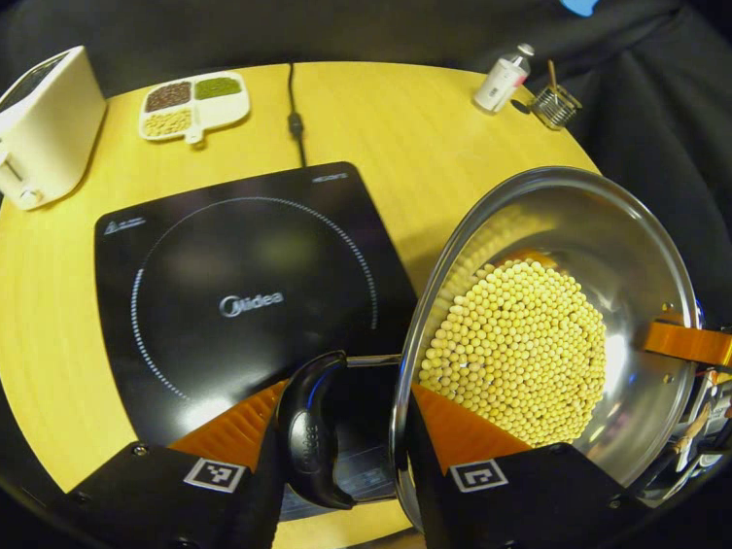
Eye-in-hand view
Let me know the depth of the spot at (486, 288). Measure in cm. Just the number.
19
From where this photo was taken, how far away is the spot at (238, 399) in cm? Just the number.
20
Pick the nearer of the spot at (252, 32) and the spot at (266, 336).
spot at (266, 336)
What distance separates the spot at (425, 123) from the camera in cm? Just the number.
43
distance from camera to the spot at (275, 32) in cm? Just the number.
32
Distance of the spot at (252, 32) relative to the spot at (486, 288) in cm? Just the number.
50
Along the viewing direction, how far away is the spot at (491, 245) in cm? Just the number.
18
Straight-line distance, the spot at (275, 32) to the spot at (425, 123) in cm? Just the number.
30
